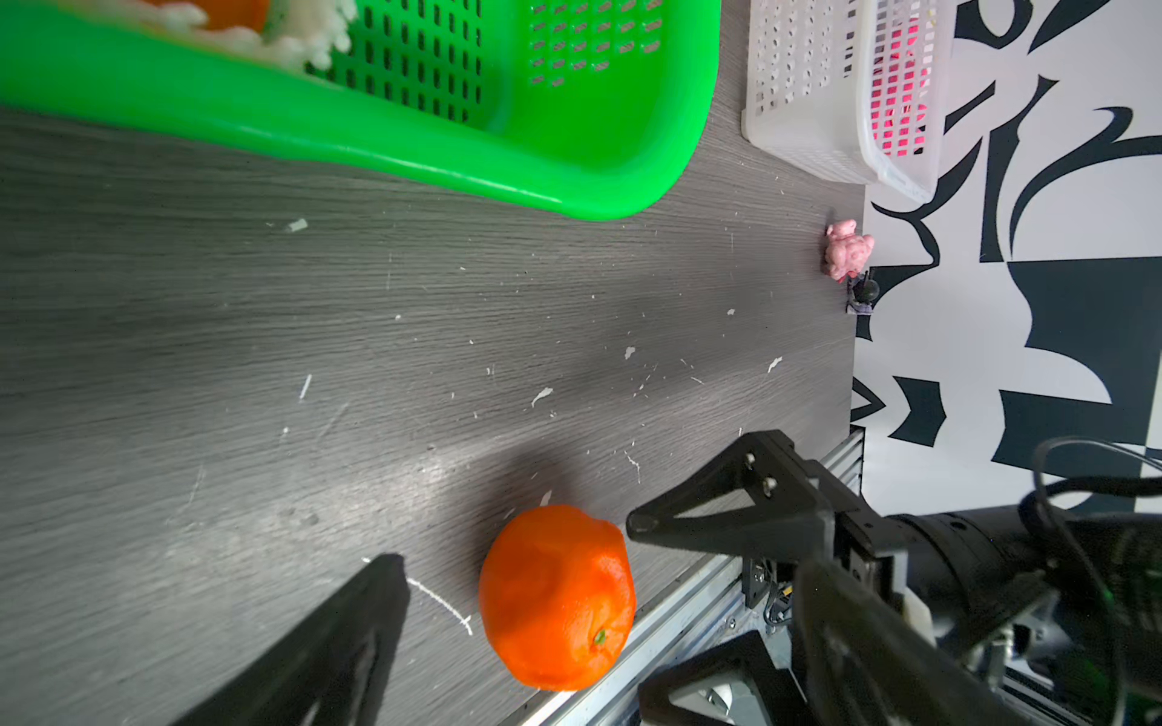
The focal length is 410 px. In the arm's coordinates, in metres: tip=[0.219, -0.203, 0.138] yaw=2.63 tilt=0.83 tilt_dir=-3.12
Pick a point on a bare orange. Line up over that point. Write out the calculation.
Bare orange: pixel (557, 596)
Going straight down, the gripper lands at: (406, 451)
Offset right in the picture ≈ 0.039 m
Offset up in the picture ≈ -0.053 m
Picture right, in the arm's axes = (cos(yaw), sin(yaw)) = (cos(2.63), sin(2.63)) = (-0.872, 0.490)
Picture up, in the arm's axes = (-sin(yaw), cos(yaw)) = (-0.490, -0.872)
Move = offset right × picture right + offset up × picture up = 0.039 × (-0.872, 0.490) + (-0.053) × (-0.490, -0.872) = (-0.008, 0.065) m
Goal = tip + move = (0.219, -0.203) + (-0.008, 0.065) = (0.211, -0.138) m
Length of the move = √((-0.008)² + 0.065²) = 0.065 m
Lined up before moving (within 0.02 m)? 0.065 ≥ 0.02, so no
